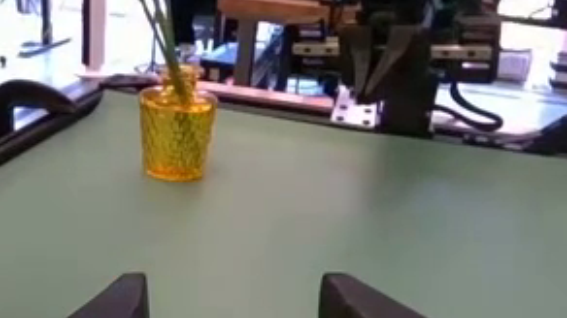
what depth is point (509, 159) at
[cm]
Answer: 74.8
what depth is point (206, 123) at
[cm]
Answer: 58.1
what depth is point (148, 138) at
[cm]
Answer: 57.5
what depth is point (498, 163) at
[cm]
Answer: 73.0
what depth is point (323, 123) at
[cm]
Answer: 78.0
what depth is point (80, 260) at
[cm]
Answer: 42.3
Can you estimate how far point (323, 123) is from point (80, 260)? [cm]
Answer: 41.8
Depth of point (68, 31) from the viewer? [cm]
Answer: 459.5
